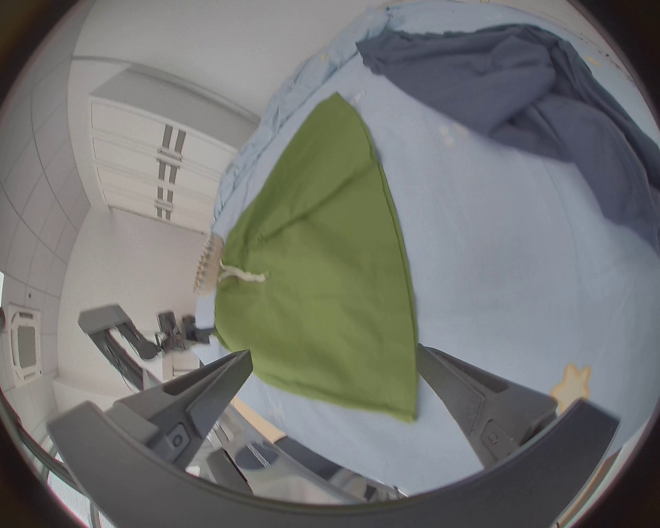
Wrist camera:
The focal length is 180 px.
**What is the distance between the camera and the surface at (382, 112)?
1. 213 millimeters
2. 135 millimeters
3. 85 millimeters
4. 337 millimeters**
1

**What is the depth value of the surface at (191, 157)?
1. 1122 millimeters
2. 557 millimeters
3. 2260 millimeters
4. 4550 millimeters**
1

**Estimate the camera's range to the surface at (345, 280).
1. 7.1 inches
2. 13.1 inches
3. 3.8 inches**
1

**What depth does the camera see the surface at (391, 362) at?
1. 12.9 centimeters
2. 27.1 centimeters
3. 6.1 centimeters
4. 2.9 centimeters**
1

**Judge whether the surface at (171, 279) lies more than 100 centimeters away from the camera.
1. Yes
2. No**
1

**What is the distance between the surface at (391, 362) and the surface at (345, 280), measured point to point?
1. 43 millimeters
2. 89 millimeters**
2

